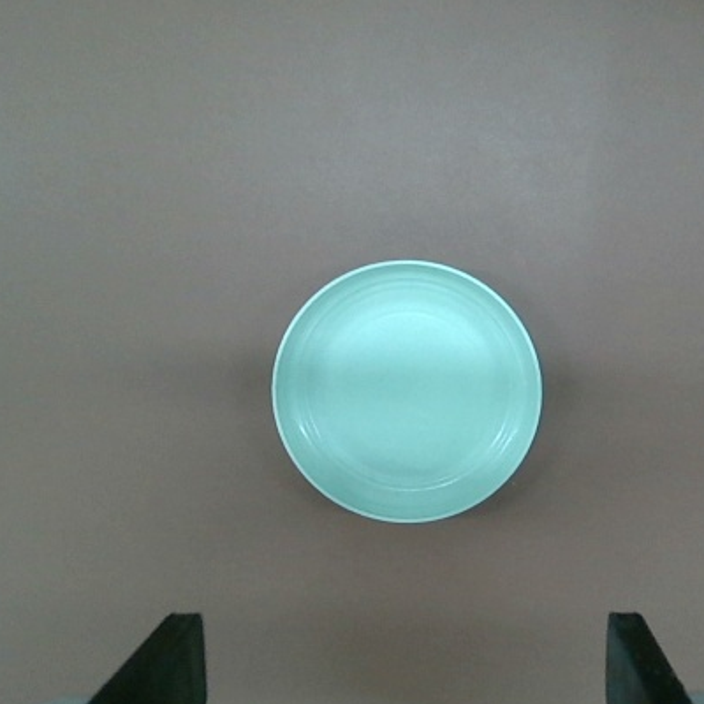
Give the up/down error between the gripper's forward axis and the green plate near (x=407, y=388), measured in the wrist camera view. up by 1.7 cm
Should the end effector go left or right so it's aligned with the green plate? left
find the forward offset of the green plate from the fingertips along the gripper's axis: ~36.1 cm
